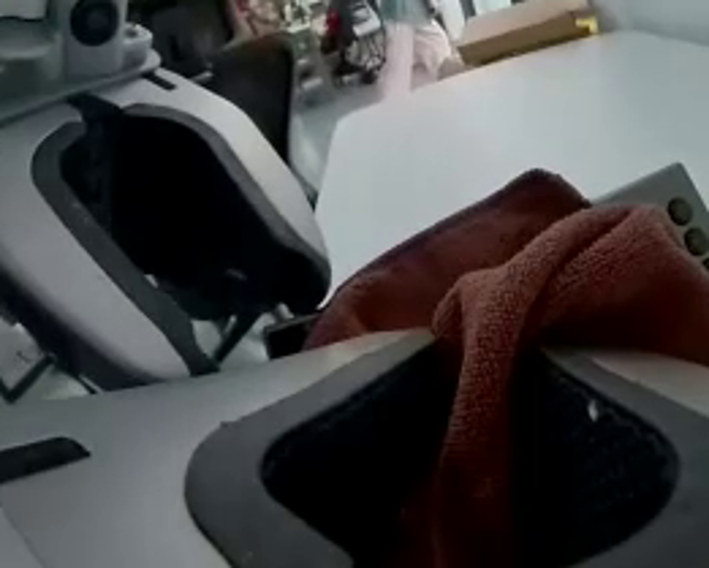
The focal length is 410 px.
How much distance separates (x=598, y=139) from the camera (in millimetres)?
352

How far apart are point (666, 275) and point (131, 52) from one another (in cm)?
19.1

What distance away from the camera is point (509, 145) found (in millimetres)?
416

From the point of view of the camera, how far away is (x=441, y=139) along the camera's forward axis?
490 millimetres

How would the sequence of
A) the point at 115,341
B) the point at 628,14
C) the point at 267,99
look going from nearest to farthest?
the point at 115,341 → the point at 628,14 → the point at 267,99

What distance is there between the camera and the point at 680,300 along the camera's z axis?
8.9cm

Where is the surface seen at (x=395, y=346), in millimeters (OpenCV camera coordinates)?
(10, 15, 106)

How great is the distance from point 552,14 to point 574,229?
2.572ft

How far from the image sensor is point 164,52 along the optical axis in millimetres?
600

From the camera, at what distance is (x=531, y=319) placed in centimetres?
9.6

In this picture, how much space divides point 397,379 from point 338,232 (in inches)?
13.08

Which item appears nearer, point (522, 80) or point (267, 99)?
point (522, 80)

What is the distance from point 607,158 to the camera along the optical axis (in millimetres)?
327

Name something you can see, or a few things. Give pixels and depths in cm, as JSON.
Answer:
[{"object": "fabric", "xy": [541, 273], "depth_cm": 9.6}]

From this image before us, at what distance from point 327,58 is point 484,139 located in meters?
3.623

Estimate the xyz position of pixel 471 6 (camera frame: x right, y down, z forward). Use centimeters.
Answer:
(62.7, -159.2, 195.6)

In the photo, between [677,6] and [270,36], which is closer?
[677,6]

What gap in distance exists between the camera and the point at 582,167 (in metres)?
0.335
